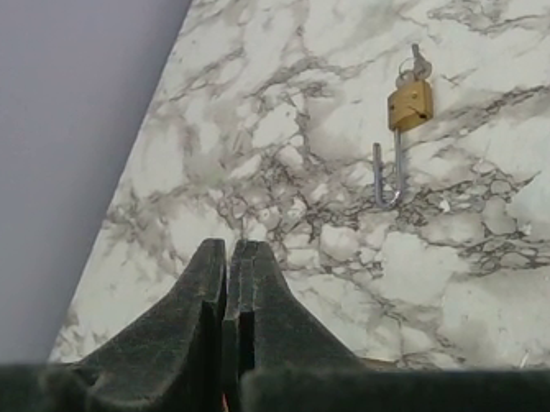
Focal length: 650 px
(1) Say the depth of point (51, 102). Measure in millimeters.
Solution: It's roughly 716 mm from the lens.
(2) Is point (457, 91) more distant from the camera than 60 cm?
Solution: no
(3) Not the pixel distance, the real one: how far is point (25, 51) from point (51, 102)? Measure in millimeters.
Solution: About 62 mm apart.
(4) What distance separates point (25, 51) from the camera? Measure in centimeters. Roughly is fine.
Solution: 69 cm or so.
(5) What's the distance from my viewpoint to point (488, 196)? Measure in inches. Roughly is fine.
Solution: 14 in or so.
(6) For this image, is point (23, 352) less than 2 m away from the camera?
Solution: yes
